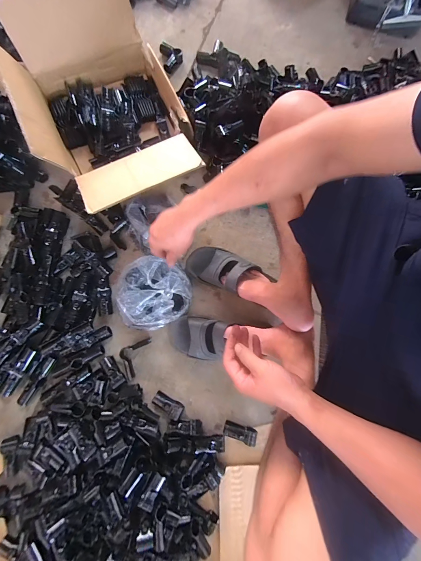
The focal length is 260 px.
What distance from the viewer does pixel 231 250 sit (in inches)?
29.55

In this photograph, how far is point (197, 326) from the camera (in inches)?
26.75

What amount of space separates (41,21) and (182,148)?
1.521 feet

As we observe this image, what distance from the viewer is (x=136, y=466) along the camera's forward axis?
62.5 centimetres

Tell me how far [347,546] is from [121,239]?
736 millimetres

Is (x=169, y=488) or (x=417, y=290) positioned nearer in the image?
(x=417, y=290)

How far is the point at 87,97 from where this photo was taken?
0.685m

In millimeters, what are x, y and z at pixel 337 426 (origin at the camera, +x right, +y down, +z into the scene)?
(176, 198, 377)

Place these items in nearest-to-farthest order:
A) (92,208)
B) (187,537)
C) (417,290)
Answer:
1. (417,290)
2. (92,208)
3. (187,537)

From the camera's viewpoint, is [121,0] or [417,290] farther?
[121,0]

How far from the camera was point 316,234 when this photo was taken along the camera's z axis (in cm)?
46.2

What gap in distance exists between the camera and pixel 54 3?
0.558m

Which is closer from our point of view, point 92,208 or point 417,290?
point 417,290

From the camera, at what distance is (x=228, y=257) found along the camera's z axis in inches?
27.50

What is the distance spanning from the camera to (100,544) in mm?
618

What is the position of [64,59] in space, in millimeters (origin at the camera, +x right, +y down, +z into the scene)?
(-408, -624, 657)

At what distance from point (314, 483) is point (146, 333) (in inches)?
18.85

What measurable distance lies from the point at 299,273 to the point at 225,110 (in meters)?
0.490

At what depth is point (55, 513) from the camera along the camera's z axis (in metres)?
0.634

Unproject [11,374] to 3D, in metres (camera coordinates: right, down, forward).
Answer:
(-0.505, 0.231, 0.683)

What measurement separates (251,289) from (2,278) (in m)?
0.691

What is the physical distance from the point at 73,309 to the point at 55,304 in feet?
0.176

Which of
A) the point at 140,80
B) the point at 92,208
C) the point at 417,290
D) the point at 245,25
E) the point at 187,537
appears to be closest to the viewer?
the point at 417,290
